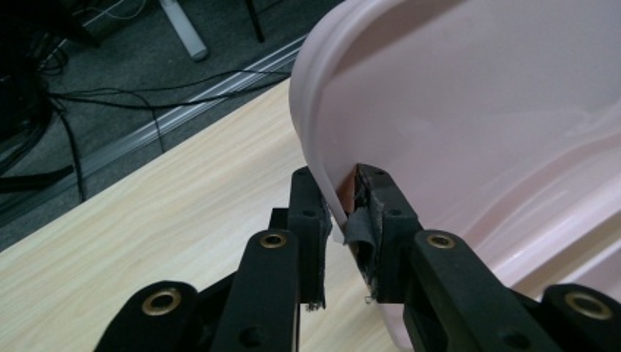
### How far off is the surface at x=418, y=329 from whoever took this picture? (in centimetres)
Roughly 7.1 centimetres.

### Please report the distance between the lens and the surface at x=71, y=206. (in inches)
Approximately 42.7 inches.

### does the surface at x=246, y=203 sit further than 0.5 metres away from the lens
No

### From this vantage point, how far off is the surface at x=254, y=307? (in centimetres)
It's about 5.4 centimetres away.

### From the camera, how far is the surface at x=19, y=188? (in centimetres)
104.5 centimetres.

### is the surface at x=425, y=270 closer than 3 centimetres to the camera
No

